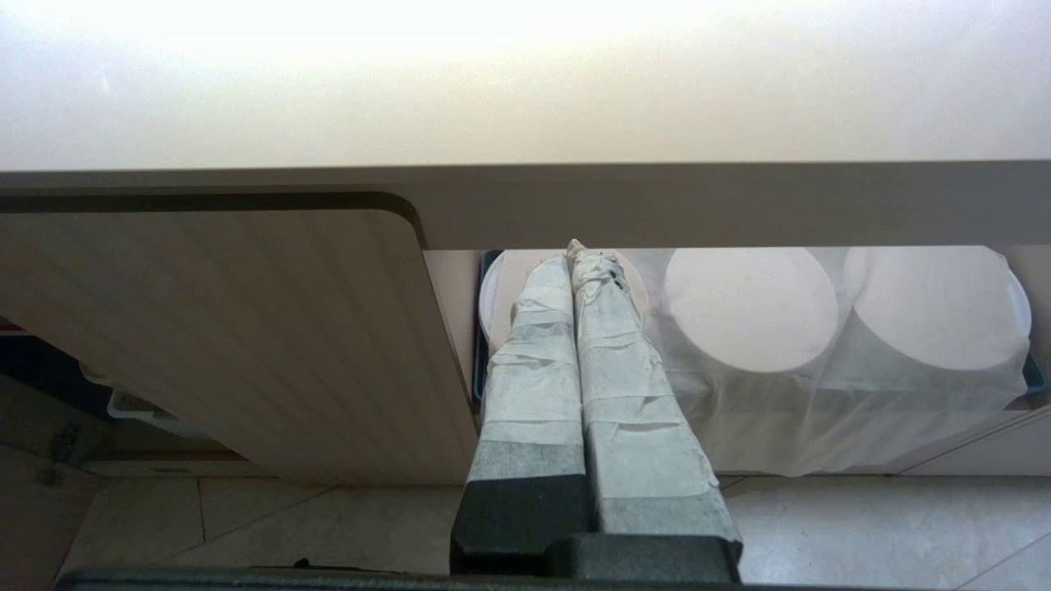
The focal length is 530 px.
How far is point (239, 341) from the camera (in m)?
0.520
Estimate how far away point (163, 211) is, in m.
0.351
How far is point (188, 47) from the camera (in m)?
0.382
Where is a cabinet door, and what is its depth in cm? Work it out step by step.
Pixel: (229, 329)
Opposite edges: (37, 335), (451, 348)
Apparent span = sqrt((451 - 37)^2 + (348 - 335)^2) = 414 px
Physical span ≈ 39.5 cm
Depth = focal length * physical span / apparent span = 530 * 39.5 / 414 = 50.6 cm
